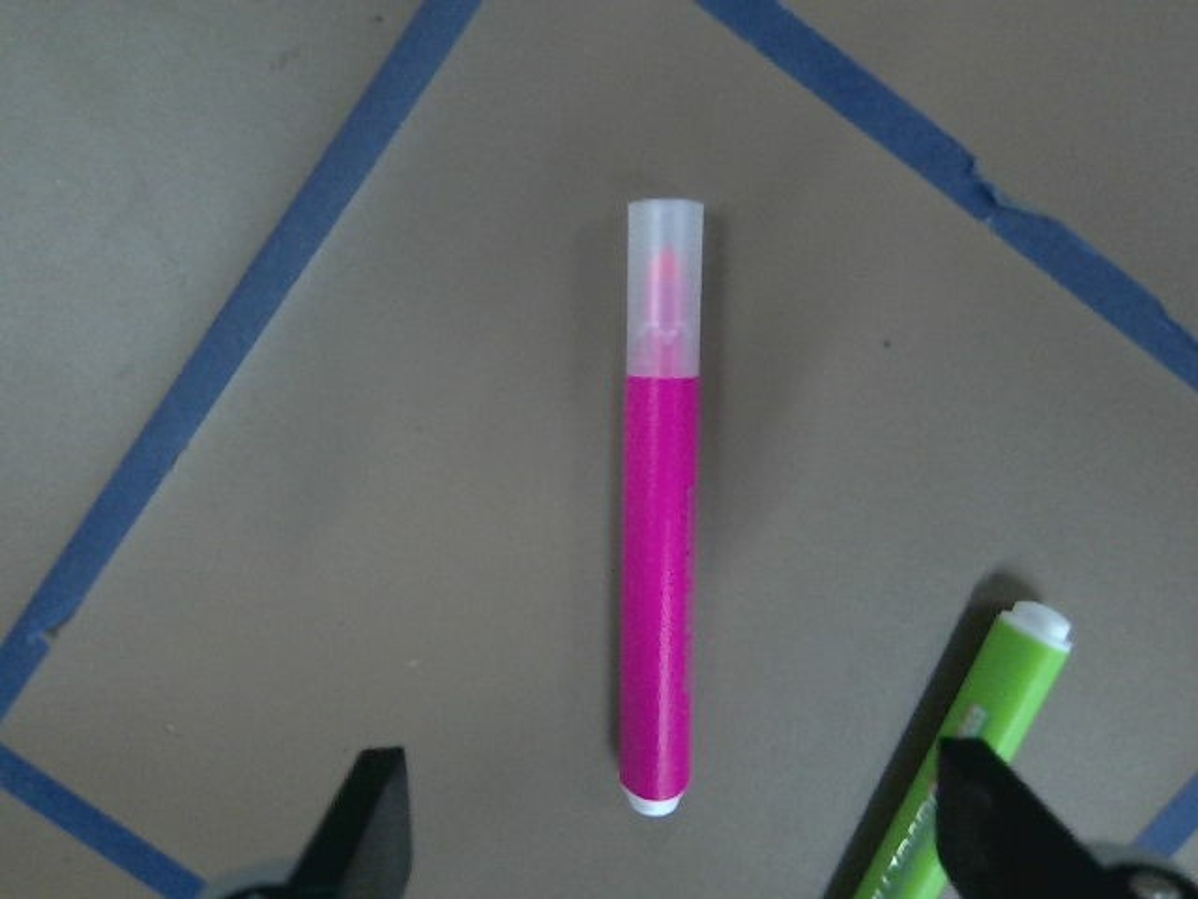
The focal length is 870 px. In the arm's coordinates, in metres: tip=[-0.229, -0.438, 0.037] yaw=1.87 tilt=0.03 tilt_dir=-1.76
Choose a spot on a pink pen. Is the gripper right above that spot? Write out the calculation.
Pink pen: at (656, 583)
Going straight down, the gripper lands at: (661, 700)
Gap right in the image ≈ 0.000 m
Gap up in the image ≈ 0.026 m
Image right, in the arm's axes = (cos(yaw), sin(yaw)) = (cos(1.87), sin(1.87)) = (-0.295, 0.956)
Image up, in the arm's axes = (-sin(yaw), cos(yaw)) = (-0.956, -0.295)
Move = gap right · image right + gap up · image up = 0.000 · (-0.295, 0.956) + 0.026 · (-0.956, -0.295) = (-0.025, -0.008) m
New position = tip + move = (-0.229, -0.438) + (-0.025, -0.008) = (-0.254, -0.446) m
Length of the move = √((-0.025)² + (-0.008)²) = 0.026 m
Lined up (within 0.02 m)? 0.026 ≥ 0.02, so no
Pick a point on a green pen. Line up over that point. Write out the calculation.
Green pen: at (1008, 686)
Going straight down, the gripper lands at: (661, 700)
Gap right in the image ≈ 0.074 m
Gap up in the image ≈ 0.002 m
Image right, in the arm's axes = (cos(yaw), sin(yaw)) = (cos(1.87), sin(1.87)) = (-0.295, 0.956)
Image up, in the arm's axes = (-sin(yaw), cos(yaw)) = (-0.956, -0.295)
Move = gap right · image right + gap up · image up = 0.074 · (-0.295, 0.956) + 0.002 · (-0.956, -0.295) = (-0.024, 0.070) m
New position = tip + move = (-0.229, -0.438) + (-0.024, 0.070) = (-0.253, -0.368) m
Length of the move = √((-0.024)² + 0.070²) = 0.074 m
Lined up already (within 0.02 m)? 0.074 ≥ 0.02, so no
